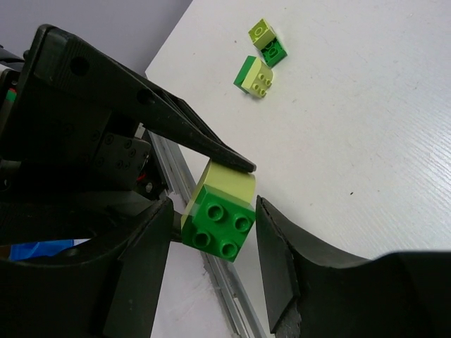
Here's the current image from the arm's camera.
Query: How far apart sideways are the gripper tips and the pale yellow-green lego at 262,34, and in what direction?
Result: 2.3 inches right
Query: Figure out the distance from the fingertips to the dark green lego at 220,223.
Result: 0.4 inches
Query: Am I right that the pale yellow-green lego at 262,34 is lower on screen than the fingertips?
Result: no
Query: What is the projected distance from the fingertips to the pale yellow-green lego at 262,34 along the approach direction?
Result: 13.0 inches
